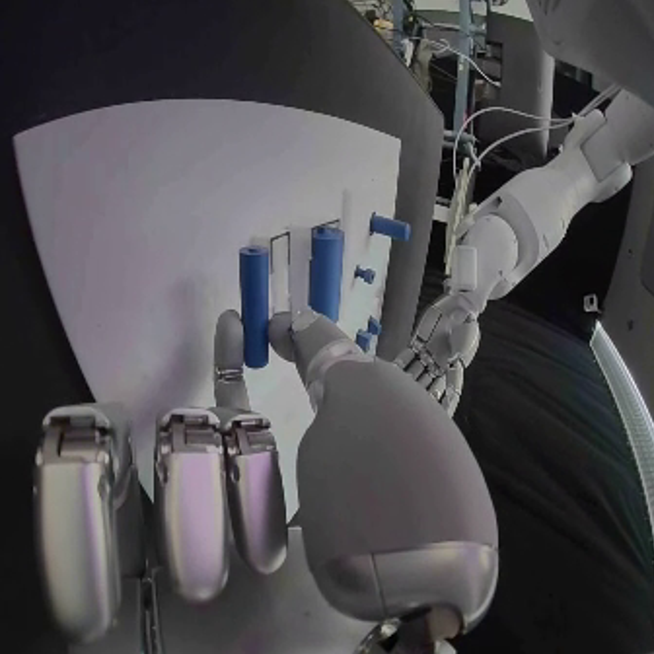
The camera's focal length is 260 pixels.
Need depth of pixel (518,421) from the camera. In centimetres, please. Estimated at 118.4 centimetres.
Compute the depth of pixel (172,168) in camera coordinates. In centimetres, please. 10.2 centimetres from the camera.
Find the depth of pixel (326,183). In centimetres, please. Approximately 21.1 centimetres.
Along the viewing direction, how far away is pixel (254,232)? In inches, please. Approximately 6.2 inches.
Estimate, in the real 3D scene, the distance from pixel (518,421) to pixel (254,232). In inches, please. approx 61.1 inches
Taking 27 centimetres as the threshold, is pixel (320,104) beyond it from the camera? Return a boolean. false
